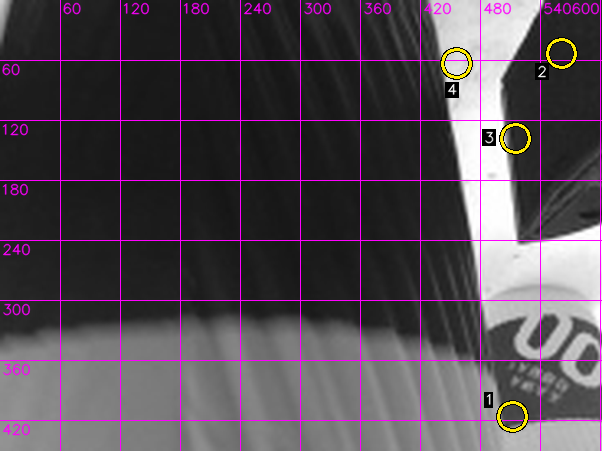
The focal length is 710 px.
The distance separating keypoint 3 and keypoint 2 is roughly 1.8 cm.
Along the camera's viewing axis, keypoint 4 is 23.5 cm out.
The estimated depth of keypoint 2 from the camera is 8.8 cm.
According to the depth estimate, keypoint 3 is 10.3 cm from the camera.
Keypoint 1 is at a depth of 29.6 cm.
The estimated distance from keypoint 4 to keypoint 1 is 15.0 cm.
